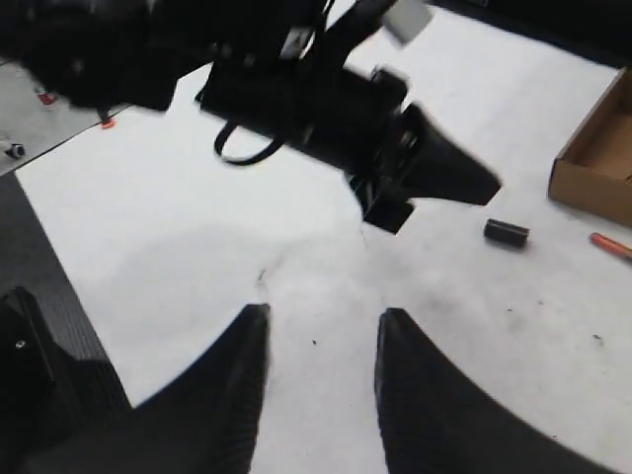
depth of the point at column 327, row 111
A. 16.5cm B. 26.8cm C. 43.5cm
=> B. 26.8cm
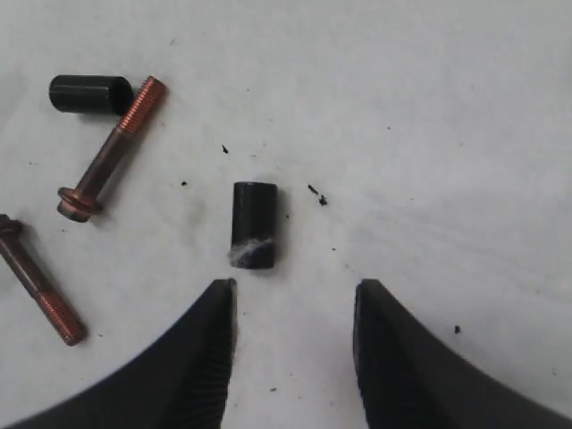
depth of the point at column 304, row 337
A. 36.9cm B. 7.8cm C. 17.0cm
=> C. 17.0cm
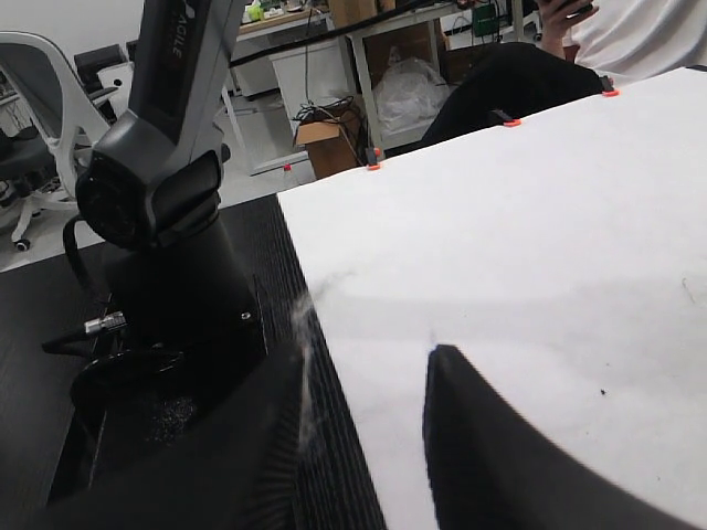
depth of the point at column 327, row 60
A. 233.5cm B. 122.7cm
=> A. 233.5cm
